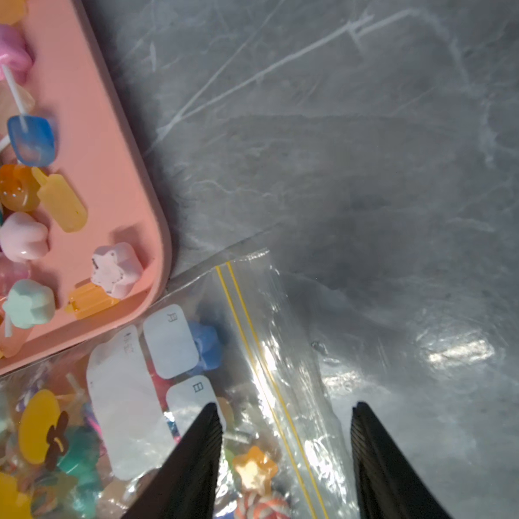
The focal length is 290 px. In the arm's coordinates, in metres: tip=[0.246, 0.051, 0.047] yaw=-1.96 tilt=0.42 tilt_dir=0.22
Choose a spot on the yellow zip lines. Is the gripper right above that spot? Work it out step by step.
Yellow zip lines: at (259, 360)
Where the gripper would land: (308, 362)
Offset right in the image ≈ -0.024 m
Offset up in the image ≈ -0.002 m
Image right, in the arm's axes = (cos(yaw), sin(yaw)) = (cos(-1.96), sin(-1.96)) = (-0.379, -0.925)
Image up, in the arm's axes = (-sin(yaw), cos(yaw)) = (0.925, -0.379)
Move = offset right × image right + offset up × image up = -0.024 × (-0.379, -0.925) + (-0.002) × (0.925, -0.379) = (0.007, 0.023) m
Target = tip + move = (0.246, 0.051) + (0.007, 0.023) = (0.253, 0.074) m
Distance to move = √(0.007² + 0.023²) = 0.024 m
Lined up (within 0.02 m)? 0.024 ≥ 0.02, so no
